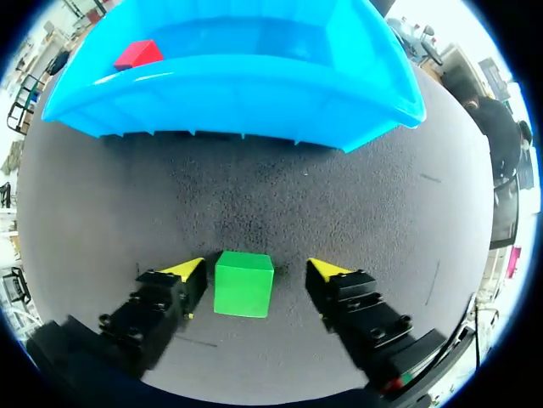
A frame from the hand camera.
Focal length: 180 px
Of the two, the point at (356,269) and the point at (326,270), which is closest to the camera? the point at (326,270)
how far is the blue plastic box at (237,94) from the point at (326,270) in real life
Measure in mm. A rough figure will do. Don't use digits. ninety-three millimetres
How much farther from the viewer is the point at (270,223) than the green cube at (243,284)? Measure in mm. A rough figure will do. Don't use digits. thirty millimetres
